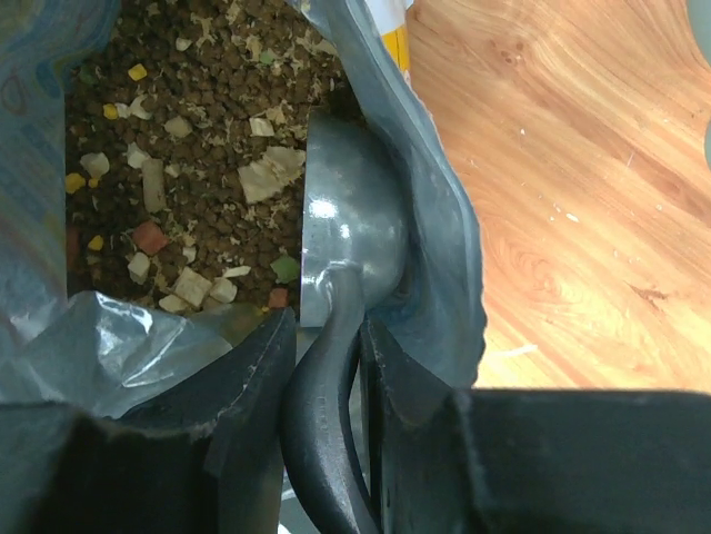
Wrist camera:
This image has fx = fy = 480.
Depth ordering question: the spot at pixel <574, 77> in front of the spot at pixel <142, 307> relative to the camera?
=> no
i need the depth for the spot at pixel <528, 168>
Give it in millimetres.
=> 342 millimeters
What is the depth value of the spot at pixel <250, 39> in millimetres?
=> 260 millimeters
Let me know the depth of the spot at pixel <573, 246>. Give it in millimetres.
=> 341 millimeters
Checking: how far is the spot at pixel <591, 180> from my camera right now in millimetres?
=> 332 millimeters
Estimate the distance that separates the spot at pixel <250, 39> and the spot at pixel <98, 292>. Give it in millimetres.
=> 169 millimeters
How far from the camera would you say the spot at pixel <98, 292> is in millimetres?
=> 275 millimeters
